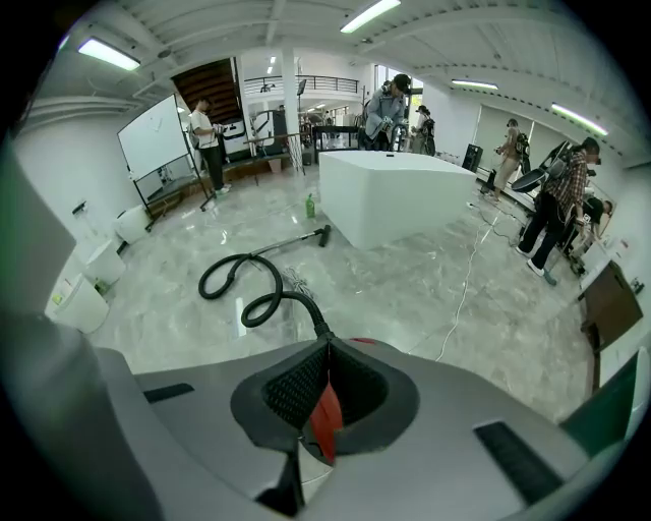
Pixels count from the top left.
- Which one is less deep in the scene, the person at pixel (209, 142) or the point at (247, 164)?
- The person at pixel (209, 142) is nearer.
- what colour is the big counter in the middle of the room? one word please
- white
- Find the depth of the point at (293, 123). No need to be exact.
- About 8 ft from the camera.
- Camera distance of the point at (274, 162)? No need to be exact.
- About 9 ft.
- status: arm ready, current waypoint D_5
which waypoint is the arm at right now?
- waypoint D_5
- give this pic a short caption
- people working in a bright, shiny-floored room
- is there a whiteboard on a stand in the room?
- yes, there's a whiteboard on a stand over on the left.
